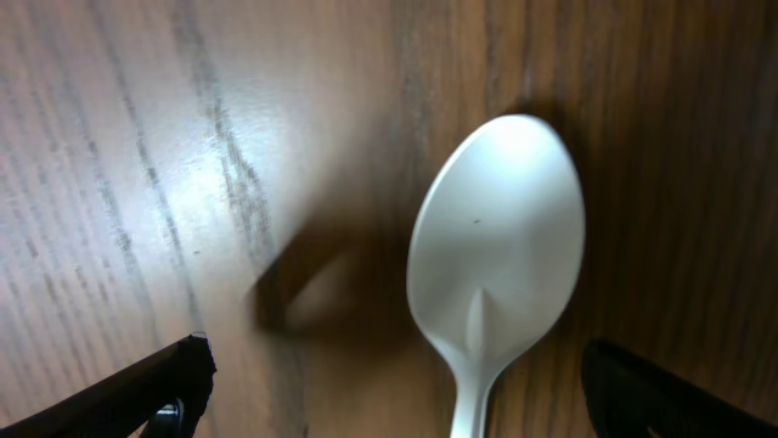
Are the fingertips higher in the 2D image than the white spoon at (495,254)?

no

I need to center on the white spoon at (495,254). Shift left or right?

right

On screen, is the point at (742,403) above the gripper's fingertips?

no

